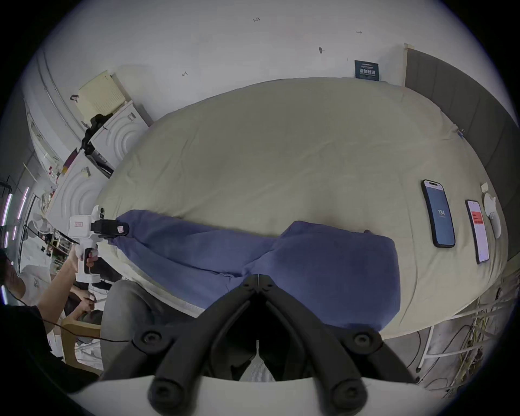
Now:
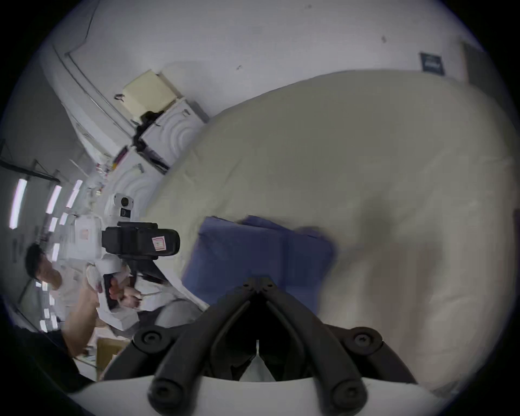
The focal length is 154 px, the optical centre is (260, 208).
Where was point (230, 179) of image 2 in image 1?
[161, 176]
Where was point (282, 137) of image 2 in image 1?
[202, 141]
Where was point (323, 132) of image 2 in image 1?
[230, 136]
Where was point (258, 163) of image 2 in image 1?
[181, 162]
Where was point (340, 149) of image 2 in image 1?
[237, 147]
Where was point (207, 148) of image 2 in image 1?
[147, 151]
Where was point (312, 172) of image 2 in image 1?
[214, 165]
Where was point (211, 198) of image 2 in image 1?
[146, 192]
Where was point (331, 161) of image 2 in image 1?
[228, 156]
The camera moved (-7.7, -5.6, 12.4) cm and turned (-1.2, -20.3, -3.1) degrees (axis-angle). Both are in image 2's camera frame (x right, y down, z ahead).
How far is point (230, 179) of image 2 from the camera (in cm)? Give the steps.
Match in image 1: (161, 176)
Lens distortion: too large to triangulate
Estimated depth ≈ 43.6 cm
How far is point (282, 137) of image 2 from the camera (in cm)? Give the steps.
Match in image 1: (202, 141)
Lens distortion: too large to triangulate
Estimated depth ≈ 41.6 cm
